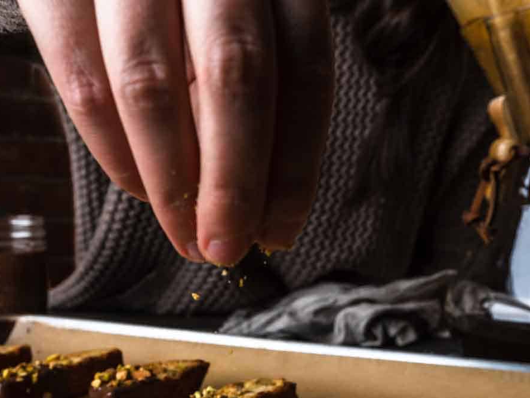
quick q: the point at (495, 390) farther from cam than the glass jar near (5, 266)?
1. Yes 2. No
2
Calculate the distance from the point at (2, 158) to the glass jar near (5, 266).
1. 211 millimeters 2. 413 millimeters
2
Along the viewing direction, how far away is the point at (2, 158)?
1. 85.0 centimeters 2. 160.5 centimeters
2
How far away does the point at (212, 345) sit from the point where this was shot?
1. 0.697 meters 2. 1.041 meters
2
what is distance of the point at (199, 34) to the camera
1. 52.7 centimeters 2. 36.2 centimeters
1
